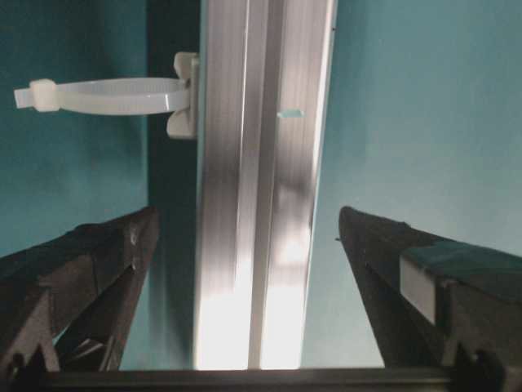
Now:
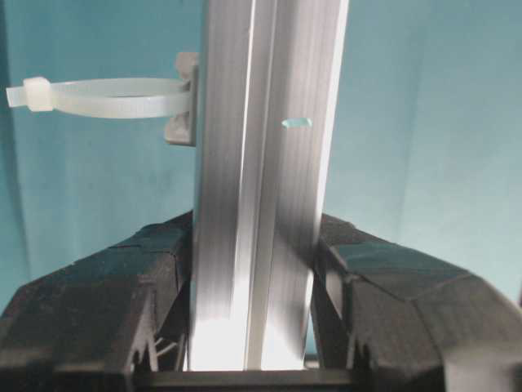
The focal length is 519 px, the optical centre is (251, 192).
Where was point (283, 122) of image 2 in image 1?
moved
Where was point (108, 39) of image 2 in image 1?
out of view
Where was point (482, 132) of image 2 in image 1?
out of view
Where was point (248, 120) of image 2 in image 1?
moved
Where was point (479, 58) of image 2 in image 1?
out of view
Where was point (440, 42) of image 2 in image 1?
out of view
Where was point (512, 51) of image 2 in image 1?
out of view
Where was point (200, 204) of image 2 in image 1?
moved
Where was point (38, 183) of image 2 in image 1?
out of view
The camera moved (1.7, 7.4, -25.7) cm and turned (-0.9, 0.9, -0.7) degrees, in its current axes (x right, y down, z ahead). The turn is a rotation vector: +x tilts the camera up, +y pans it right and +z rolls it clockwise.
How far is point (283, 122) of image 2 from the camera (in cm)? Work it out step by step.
Same point in image 1: it moved, so can't triangulate
Depth ~ 11.7 cm
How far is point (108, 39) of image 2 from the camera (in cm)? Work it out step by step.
Same point in image 1: out of view, so can't triangulate
Depth ~ 40.0 cm
